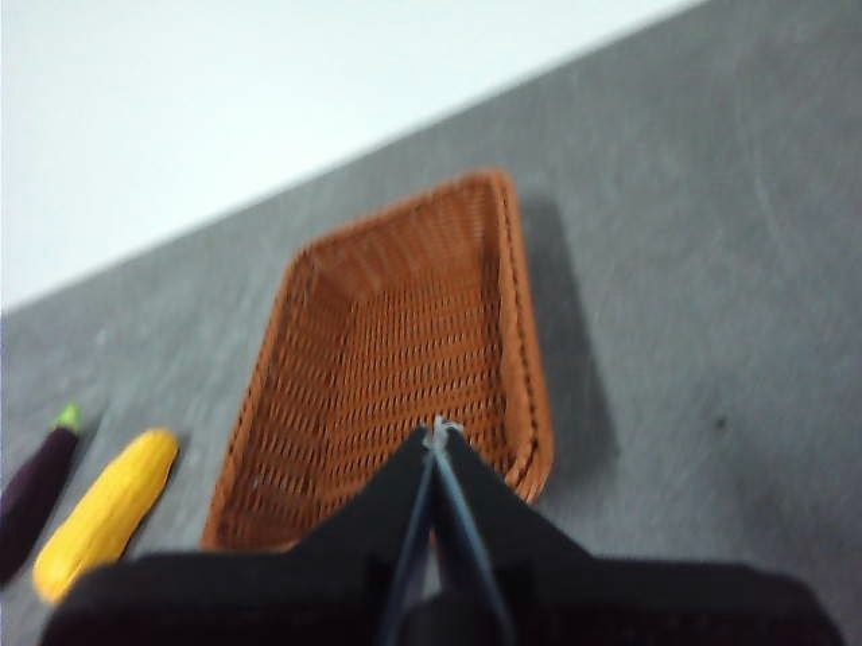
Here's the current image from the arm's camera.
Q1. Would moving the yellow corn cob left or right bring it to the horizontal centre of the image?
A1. right

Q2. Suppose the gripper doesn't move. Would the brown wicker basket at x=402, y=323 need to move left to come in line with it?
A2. no

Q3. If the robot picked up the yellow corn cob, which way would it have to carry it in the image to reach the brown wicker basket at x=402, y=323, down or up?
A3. up

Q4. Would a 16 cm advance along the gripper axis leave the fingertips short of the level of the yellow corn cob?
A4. yes

